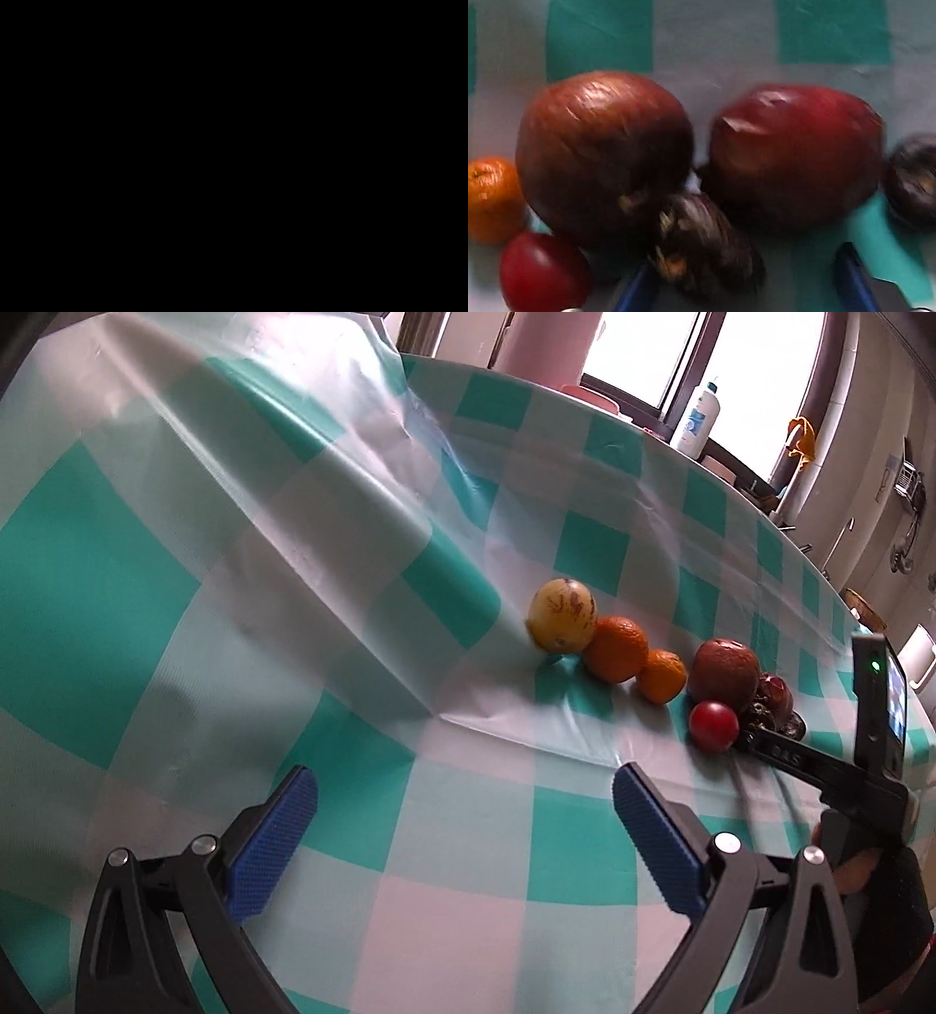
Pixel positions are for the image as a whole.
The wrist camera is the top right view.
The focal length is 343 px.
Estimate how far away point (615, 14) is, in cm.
14.4
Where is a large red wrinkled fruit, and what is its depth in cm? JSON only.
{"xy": [796, 161], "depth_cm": 9.7}
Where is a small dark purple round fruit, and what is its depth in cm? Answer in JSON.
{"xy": [931, 181], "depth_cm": 11.8}
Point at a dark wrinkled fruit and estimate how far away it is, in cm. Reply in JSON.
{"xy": [709, 255], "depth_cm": 9.5}
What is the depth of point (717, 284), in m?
0.096
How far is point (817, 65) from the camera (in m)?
0.147
